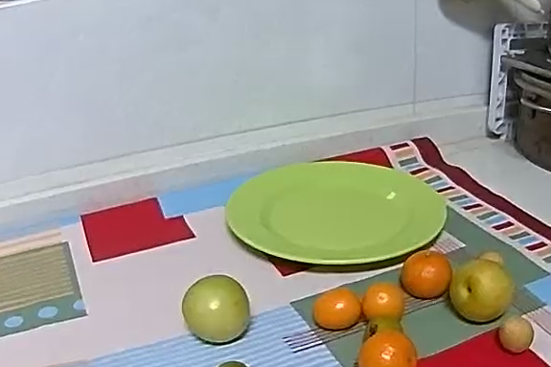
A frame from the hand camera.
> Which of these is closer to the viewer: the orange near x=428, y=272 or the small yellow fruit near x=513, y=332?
The small yellow fruit, I think.
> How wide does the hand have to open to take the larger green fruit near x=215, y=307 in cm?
About 4.9 centimetres, judging by the image.
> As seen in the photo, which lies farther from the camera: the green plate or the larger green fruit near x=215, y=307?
The farther one is the green plate.
